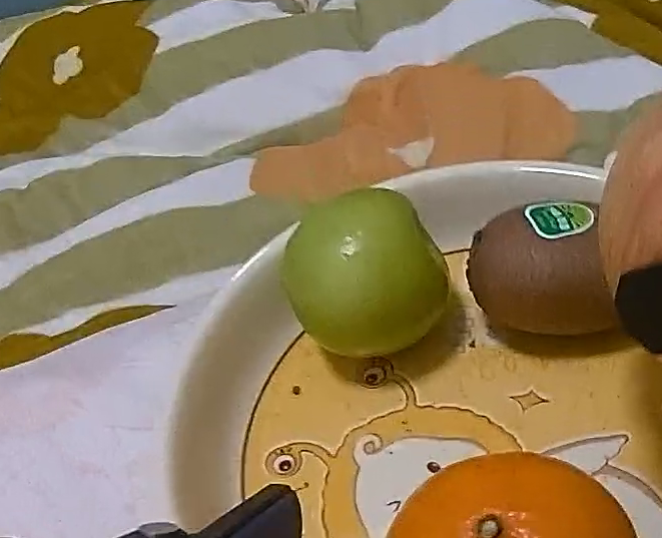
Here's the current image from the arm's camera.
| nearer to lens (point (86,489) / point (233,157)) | point (86,489) |
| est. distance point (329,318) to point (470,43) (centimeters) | 55.5 |
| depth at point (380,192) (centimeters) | 23.6 |
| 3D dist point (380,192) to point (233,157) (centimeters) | 48.0 |
